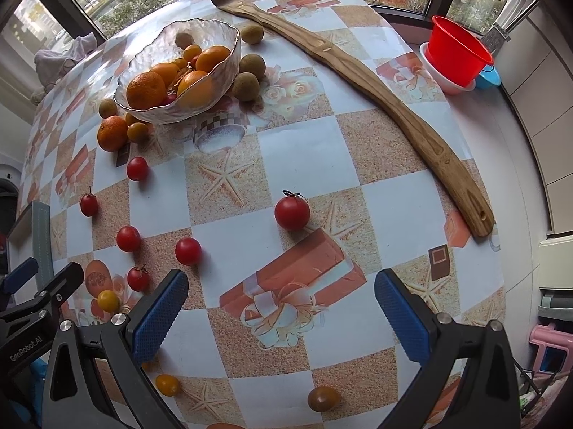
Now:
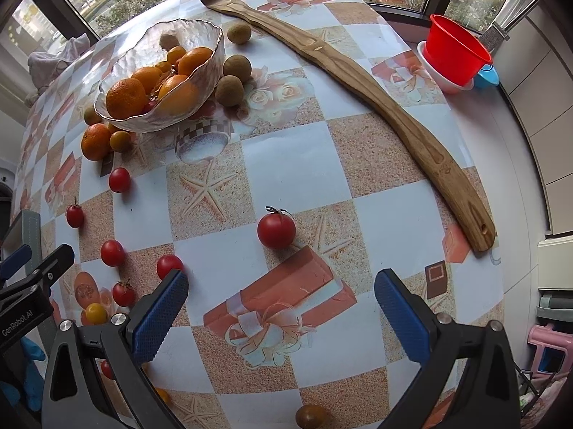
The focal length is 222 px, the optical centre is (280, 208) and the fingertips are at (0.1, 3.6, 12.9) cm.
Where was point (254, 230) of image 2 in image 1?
[271, 213]
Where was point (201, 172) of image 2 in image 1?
[219, 161]
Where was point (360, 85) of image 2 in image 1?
[366, 83]
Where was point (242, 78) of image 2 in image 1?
[257, 75]
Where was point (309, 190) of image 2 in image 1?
[321, 177]
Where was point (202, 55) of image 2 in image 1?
[220, 53]
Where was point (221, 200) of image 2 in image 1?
[239, 186]
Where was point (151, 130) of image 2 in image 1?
[171, 121]
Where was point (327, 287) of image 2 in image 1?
[339, 267]
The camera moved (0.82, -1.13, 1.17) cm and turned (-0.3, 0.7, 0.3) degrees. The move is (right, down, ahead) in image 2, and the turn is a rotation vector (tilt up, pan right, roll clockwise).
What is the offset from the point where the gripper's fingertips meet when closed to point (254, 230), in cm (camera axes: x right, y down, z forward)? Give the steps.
Match in image 1: (271, 213)
Lens distortion: small
With the camera's turn undone = (271, 213) rotated by (0.3, -0.7, -0.3) degrees = (268, 212)
Parallax in y = 212 - 230 = -18 px
Pixels from centre = 212 - 208 = 4 px
Depth = (focal length · move down - pixels from centre · move ahead) / parallax = (222 · (-1.13) - 4 · 1.17) / (-18) = (-250.86 - 4.68) / (-18) = -255.54 / (-18) = 14.2 cm
Right of the camera = (x - centre x) · depth / focal length = (254 - 280) · 14.2 / 222 = -1.7 cm
Down from the camera = (y - centre y) · depth / focal length = (230 - 208) · 14.2 / 222 = 1.4 cm
Offset = (right, down, depth) - fingertips = (-1.7, 1.4, 14.2) - (0.1, 3.6, 12.9) = (-1.8, -2.2, 1.3) cm
Is that point where the fingertips would close? no
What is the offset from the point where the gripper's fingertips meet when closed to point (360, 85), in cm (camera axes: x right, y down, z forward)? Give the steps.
Match in image 1: (366, 83)
Lens distortion: too large to triangulate
Depth ≈ 14.9 cm
Right of the camera ≈ 6.4 cm
Down from the camera ≈ -9.8 cm
Offset = (right, down, depth) - fingertips = (6.4, -9.8, 14.9) - (0.1, 3.6, 12.9) = (6.3, -13.4, 2.0) cm
Is that point where the fingertips would close? no
